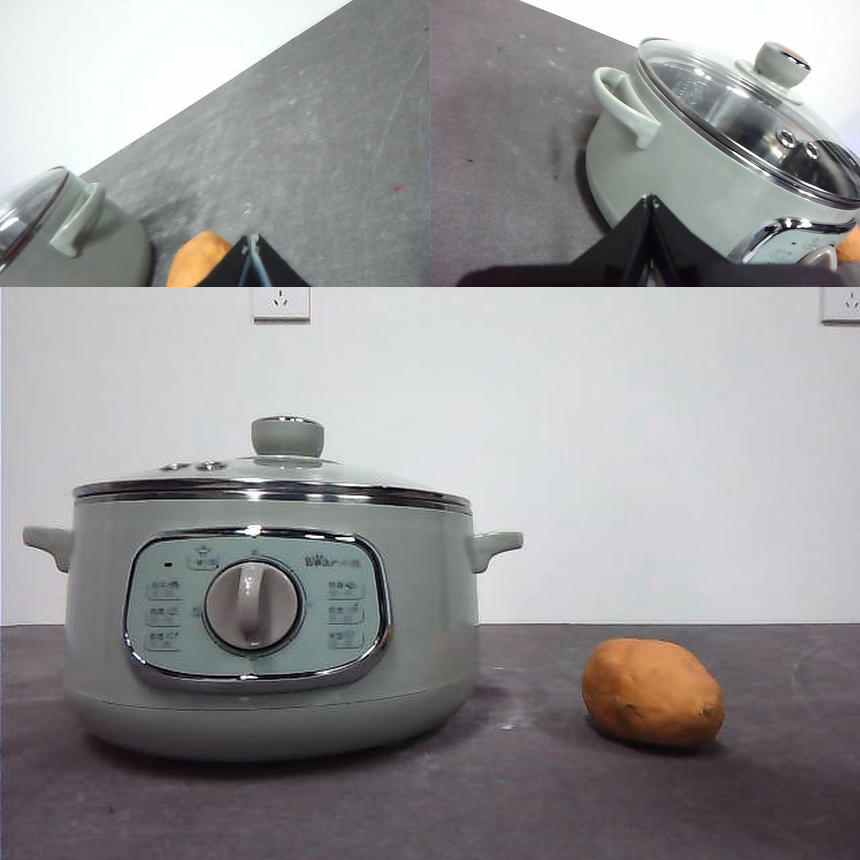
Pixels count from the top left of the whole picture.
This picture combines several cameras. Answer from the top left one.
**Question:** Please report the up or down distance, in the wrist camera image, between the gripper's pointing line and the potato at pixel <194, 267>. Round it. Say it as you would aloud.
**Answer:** Nine centimetres down.

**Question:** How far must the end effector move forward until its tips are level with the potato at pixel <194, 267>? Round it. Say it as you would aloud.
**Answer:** Eleven centimetres.

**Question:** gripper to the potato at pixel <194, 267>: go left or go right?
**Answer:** Left.

